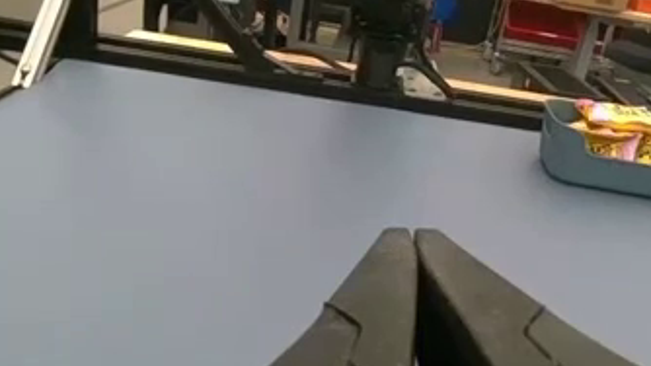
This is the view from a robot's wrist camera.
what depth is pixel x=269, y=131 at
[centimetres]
About 62.7 cm from the camera.
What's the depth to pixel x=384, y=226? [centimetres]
Estimated at 48.4 cm.
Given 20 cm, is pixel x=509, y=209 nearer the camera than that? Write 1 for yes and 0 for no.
0
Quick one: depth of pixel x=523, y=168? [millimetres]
631 mm.
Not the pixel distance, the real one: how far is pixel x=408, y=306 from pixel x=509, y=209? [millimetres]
Straight line: 483 mm.
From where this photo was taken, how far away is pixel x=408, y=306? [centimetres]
Around 7.8 cm.
